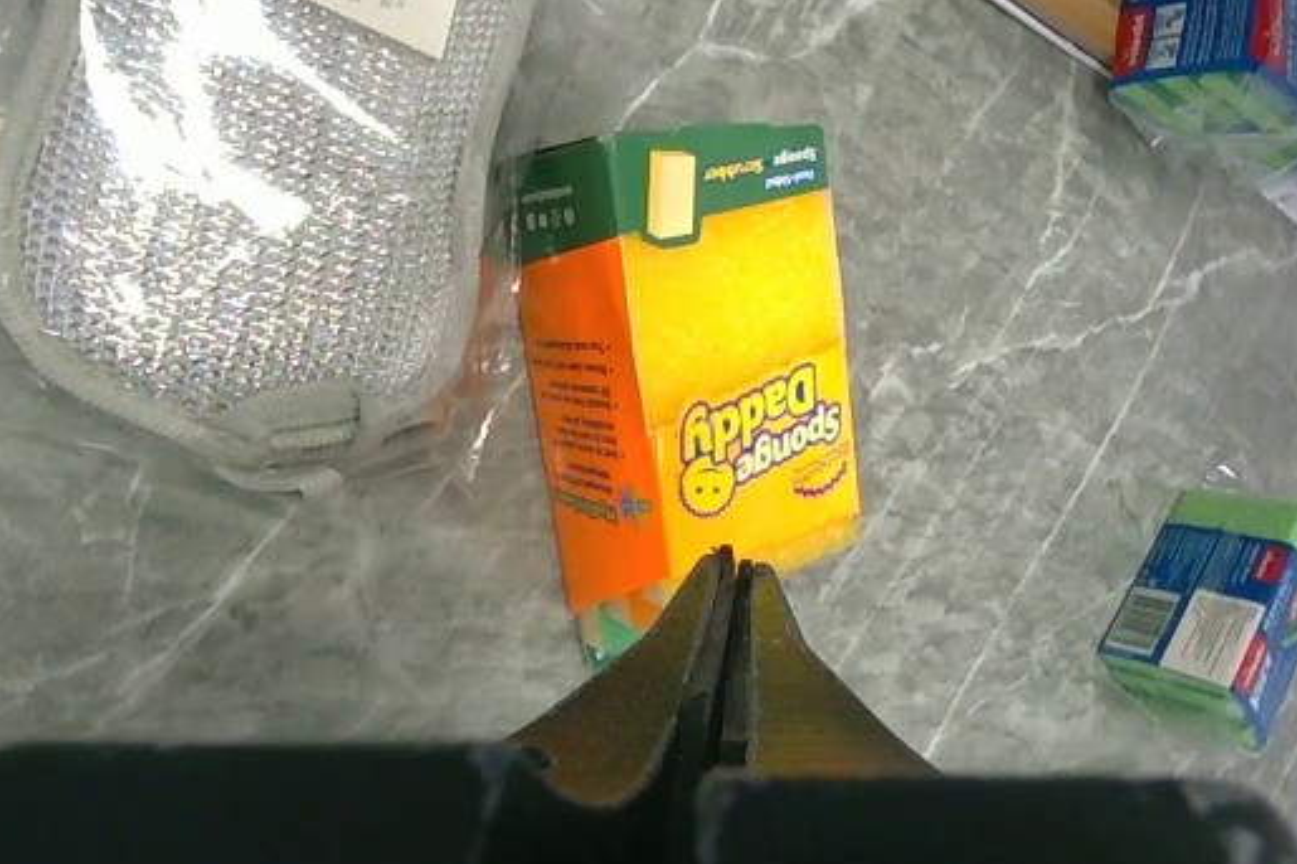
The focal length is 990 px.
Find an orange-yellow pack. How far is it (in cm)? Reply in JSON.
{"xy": [696, 394], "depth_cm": 25.8}
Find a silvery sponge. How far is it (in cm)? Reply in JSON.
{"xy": [243, 132], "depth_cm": 19.3}
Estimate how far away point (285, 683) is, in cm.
26.4
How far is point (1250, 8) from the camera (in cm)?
41.2
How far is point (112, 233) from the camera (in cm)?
18.3
